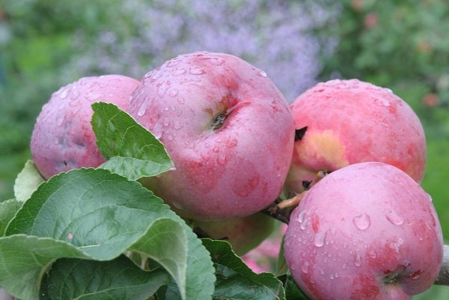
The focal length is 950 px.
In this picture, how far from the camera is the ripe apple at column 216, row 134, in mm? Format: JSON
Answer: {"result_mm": 445}
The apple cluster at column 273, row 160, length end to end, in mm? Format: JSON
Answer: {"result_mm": 193}
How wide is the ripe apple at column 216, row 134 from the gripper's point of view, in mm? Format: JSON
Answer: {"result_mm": 82}
